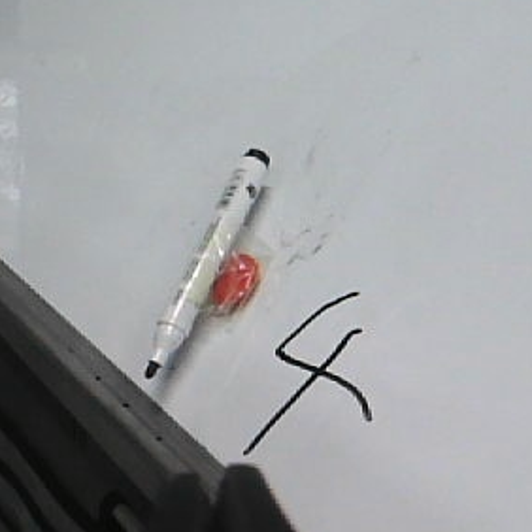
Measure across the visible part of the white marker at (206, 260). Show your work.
Physical size ≈ 12.9 cm
Opposite edges: (148, 378), (261, 152)
Size in the image = √((261 - 148)² + (378 - 152)²) = 253 px
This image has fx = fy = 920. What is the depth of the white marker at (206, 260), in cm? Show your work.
Distance from the camera = focal length × physical size / size in the image = 920 × 12.9 / 253 = 46.9 cm
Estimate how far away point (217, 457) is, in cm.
38.7
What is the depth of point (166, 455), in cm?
39.7
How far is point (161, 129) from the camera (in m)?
0.564
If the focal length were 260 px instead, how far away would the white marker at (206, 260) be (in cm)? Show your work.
Distance from the camera = focal length × physical size / size in the image = 260 × 12.9 / 253 = 13.3 cm
